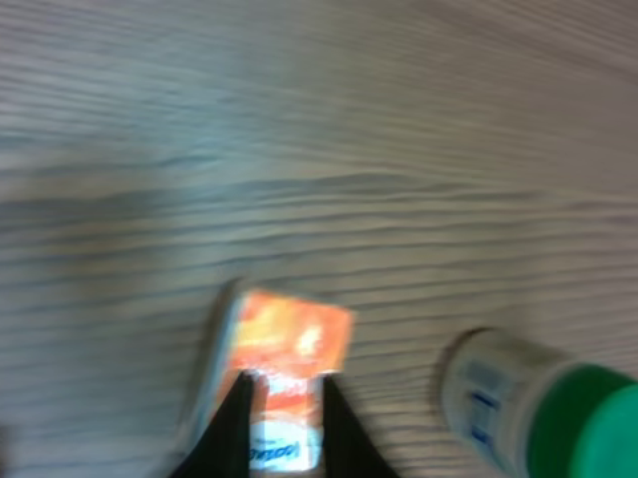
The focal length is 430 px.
What's the straight distance from the spot at (43, 185) over to the spot at (258, 219)?
(a) 8.7 cm
(b) 26.8 cm
(c) 15.3 cm

a

From where this photo was taken, how far away is the spot at (43, 185)?
(a) 16.0 cm
(b) 7.8 cm

a

What's the length of the vector from the spot at (57, 41) to the spot at (87, 23) (centimetres)?

1.3 cm

From the spot at (335, 122), how far is the spot at (540, 255)?
(a) 15.4 cm
(b) 8.7 cm

a

